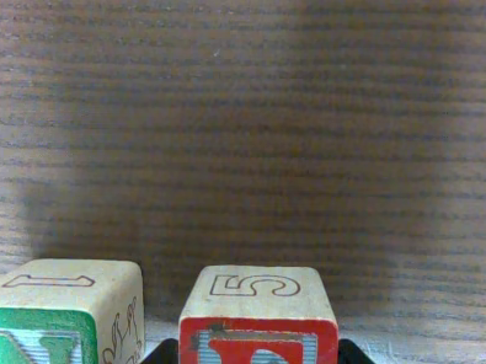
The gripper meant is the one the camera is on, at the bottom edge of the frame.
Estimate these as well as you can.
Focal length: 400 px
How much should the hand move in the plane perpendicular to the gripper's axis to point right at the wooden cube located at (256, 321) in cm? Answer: right: 0.2 centimeters and up: 2.3 centimeters
